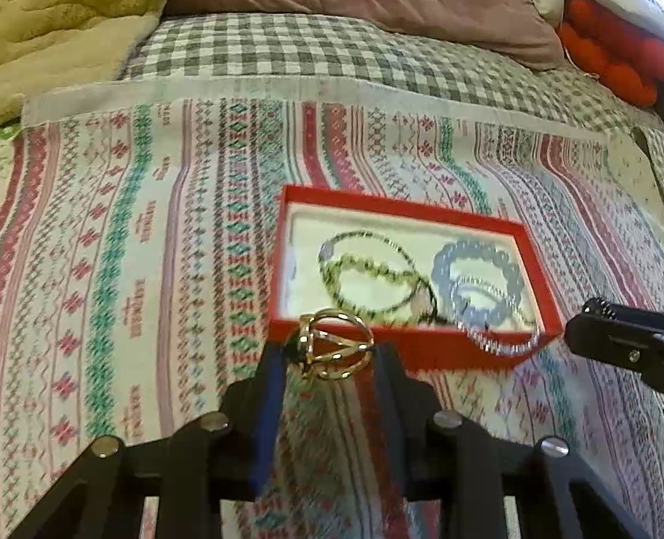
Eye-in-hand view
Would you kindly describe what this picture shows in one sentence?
A dark gripper is near a gold-coloured ring-like object in front of a red-rimmed box holding several bracelets, all on a striped patterned cloth with pillows and a checked fabric behind.
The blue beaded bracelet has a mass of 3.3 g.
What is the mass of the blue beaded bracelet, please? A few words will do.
It is 3.3 g.
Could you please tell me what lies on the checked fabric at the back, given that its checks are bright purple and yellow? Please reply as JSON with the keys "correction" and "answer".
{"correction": "The checks are not purple and yellow; they are dark greyish and white.", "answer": "A brownish pillow"}
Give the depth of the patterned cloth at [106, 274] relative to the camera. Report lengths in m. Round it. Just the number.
0.21
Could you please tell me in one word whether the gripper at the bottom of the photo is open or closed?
Open
